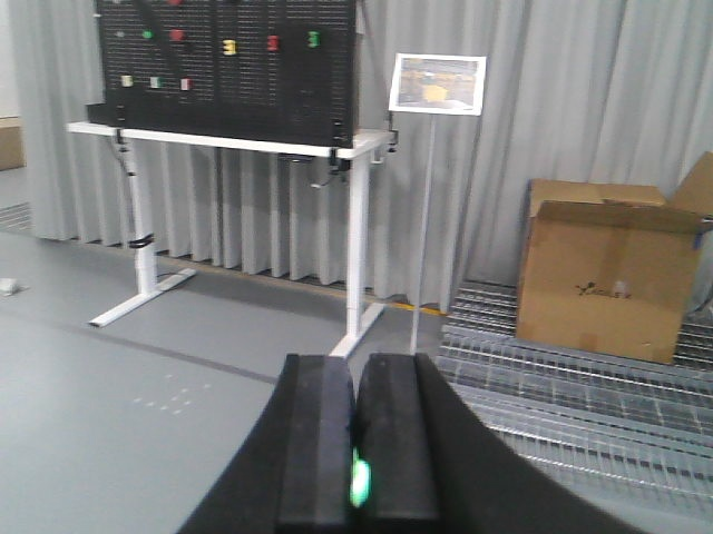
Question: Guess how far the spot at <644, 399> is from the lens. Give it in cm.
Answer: I'd estimate 169.6 centimetres.

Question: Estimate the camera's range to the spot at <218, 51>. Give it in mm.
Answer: Close to 1800 millimetres.

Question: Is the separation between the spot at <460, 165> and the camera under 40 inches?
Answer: No

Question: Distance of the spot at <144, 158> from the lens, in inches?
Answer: It's 93.9 inches away.

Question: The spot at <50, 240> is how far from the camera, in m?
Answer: It's roughly 3.223 metres from the lens.

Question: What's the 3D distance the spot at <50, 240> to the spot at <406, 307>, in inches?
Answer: They're about 83.9 inches apart.

